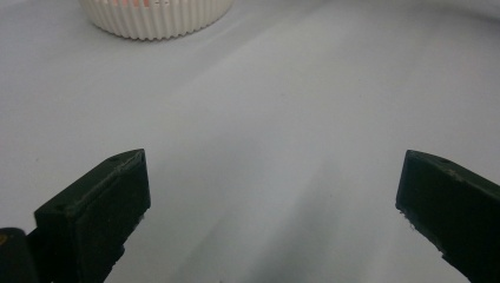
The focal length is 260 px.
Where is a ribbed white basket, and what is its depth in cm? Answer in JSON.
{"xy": [150, 20], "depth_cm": 20.5}
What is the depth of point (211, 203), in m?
0.139
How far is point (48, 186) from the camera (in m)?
0.138
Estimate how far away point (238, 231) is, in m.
0.131
